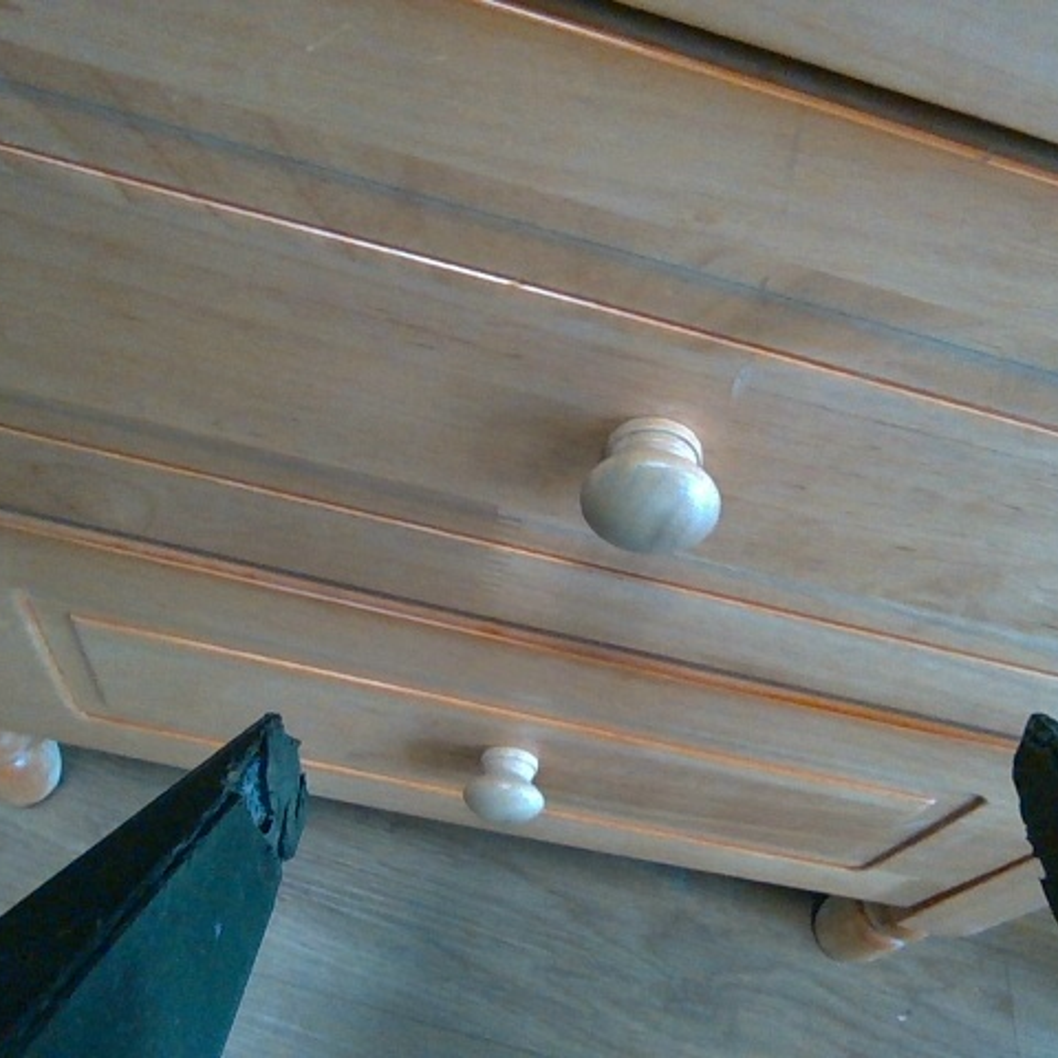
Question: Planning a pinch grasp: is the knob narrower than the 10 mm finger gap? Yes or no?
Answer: no

